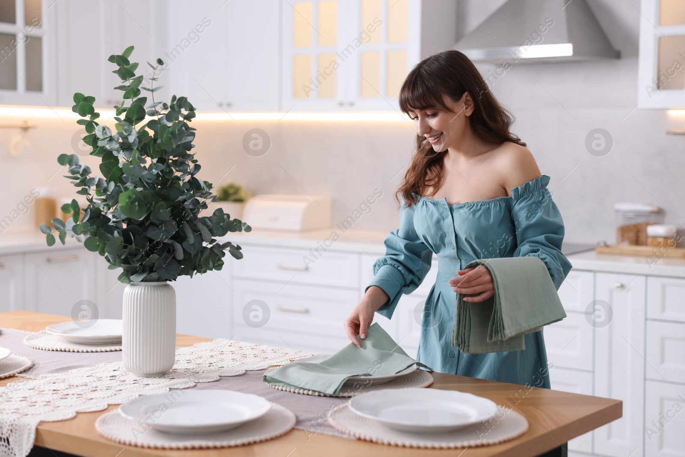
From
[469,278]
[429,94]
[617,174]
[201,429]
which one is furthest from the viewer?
[617,174]

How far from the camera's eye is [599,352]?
9.05 ft

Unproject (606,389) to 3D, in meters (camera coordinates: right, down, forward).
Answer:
(0.98, 0.60, 2.75)

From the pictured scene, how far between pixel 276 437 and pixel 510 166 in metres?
0.90

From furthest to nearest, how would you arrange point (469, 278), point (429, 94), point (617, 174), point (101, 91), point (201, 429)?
point (101, 91) > point (617, 174) > point (429, 94) > point (469, 278) > point (201, 429)

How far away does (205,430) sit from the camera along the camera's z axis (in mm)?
1034

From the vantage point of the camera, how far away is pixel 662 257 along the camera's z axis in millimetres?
2885

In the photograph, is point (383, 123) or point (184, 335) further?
point (383, 123)

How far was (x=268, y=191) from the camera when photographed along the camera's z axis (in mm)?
4262

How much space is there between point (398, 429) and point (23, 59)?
121 inches

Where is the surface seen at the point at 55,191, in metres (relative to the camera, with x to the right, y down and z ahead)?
(-1.51, -0.19, 3.89)

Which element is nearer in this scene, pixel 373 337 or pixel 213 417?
pixel 213 417

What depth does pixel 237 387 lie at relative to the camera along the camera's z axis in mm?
1304

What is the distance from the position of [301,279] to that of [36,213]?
4.83ft

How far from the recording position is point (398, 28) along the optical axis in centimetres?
343

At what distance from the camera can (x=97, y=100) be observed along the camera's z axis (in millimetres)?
3801

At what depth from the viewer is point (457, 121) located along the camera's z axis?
5.54ft

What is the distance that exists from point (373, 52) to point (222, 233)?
7.49ft

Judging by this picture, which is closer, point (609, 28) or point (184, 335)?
point (184, 335)

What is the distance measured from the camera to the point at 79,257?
143 inches

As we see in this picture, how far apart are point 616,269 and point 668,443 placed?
657mm

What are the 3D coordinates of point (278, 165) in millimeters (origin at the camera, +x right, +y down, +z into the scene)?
(-366, -355, 4199)

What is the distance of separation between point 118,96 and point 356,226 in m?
1.43
